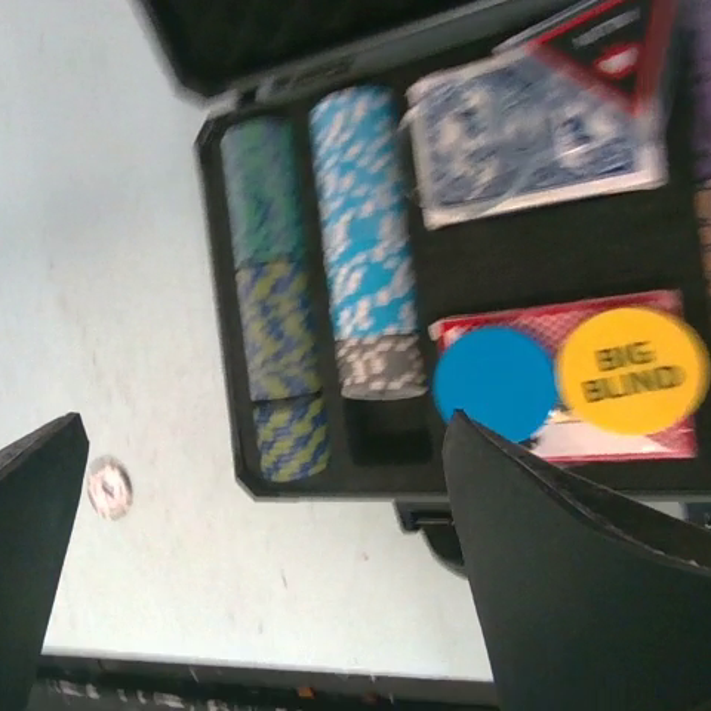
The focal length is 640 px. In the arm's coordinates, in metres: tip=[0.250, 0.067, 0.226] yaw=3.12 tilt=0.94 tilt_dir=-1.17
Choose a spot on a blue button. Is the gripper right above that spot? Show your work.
Blue button: pixel (496, 371)
Going straight down, the gripper lands at: (431, 374)
Error right in the picture ≈ 0.027 m
Error up in the picture ≈ 0.003 m
Picture right, in the arm's axes = (cos(yaw), sin(yaw)) = (cos(3.12), sin(3.12)) = (-1.000, 0.022)
Picture up, in the arm's axes = (-sin(yaw), cos(yaw)) = (-0.022, -1.000)
Move = error right × picture right + error up × picture up = 0.027 × (-1.000, 0.022) + 0.003 × (-0.022, -1.000) = (-0.027, -0.002) m
New position = tip + move = (0.250, 0.067) + (-0.027, -0.002) = (0.223, 0.065) m
Distance to move = √((-0.027)² + (-0.002)²) = 0.027 m
Lined up (within 0.02 m)? 0.027 ≥ 0.02, so no
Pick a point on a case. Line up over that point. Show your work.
Case: pixel (261, 52)
Going straight down, the gripper lands at: (431, 374)
Error right in the picture ≈ -0.092 m
Error up in the picture ≈ 0.160 m
Picture right, in the arm's axes = (cos(yaw), sin(yaw)) = (cos(3.12), sin(3.12)) = (-1.000, 0.022)
Picture up, in the arm's axes = (-sin(yaw), cos(yaw)) = (-0.022, -1.000)
Move = error right × picture right + error up × picture up = -0.092 × (-1.000, 0.022) + 0.160 × (-0.022, -1.000) = (0.088, -0.162) m
New position = tip + move = (0.250, 0.067) + (0.088, -0.162) = (0.338, -0.095) m
Distance to move = √(0.088² + (-0.162)²) = 0.184 m
Lined up to begin with (within 0.02 m)? 0.184 ≥ 0.02, so no
